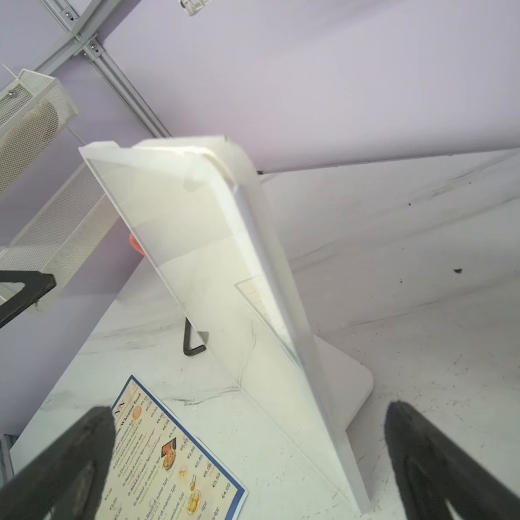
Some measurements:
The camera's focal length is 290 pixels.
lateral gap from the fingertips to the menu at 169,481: 10 cm left
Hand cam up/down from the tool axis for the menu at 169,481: down
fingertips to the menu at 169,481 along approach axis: 14 cm
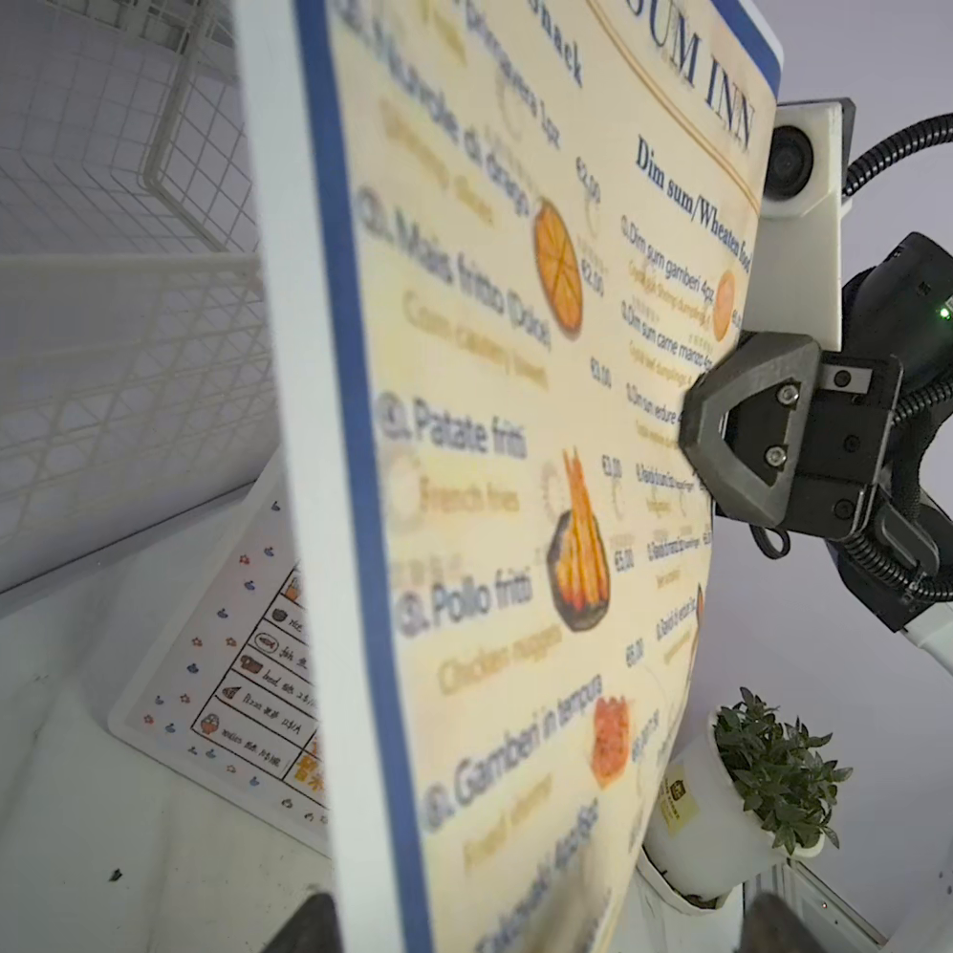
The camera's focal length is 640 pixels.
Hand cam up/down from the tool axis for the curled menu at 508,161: up
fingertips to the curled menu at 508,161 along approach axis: 4 cm
